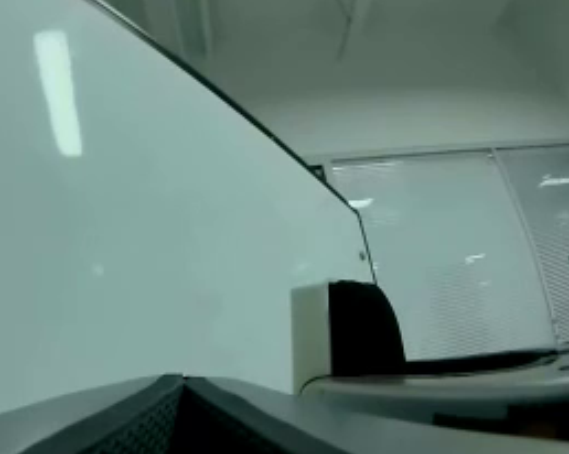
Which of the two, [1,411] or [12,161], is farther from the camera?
[12,161]

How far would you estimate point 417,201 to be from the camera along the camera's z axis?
2.172m

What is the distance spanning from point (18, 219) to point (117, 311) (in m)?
0.105

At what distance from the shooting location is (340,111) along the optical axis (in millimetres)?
2281

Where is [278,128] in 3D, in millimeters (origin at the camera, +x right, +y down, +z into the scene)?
(-20, -642, 2174)

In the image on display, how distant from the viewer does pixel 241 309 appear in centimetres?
38.5

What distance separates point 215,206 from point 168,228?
0.095m

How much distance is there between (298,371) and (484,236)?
2.389 metres

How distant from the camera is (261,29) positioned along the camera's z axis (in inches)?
92.43

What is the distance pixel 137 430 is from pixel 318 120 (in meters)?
2.311

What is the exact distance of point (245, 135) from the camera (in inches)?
21.43

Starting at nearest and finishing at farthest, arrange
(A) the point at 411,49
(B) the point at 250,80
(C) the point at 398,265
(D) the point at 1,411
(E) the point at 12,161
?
(D) the point at 1,411 < (E) the point at 12,161 < (C) the point at 398,265 < (B) the point at 250,80 < (A) the point at 411,49

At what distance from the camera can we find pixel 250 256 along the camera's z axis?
1.436 feet

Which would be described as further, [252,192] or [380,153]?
[380,153]

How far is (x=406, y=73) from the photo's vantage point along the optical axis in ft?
8.074

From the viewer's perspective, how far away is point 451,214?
7.121 ft

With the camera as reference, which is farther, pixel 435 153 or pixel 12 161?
pixel 435 153

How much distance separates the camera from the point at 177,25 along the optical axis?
1856 mm

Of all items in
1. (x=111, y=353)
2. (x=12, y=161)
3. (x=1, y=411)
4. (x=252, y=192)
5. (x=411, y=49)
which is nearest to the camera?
(x=1, y=411)

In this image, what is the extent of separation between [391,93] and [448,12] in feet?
3.451

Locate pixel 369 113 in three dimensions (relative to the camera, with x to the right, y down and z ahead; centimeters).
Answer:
(60.6, -76.9, 231.0)

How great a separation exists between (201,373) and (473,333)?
83.97 inches

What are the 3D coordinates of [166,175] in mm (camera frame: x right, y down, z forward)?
(-123, -56, 334)
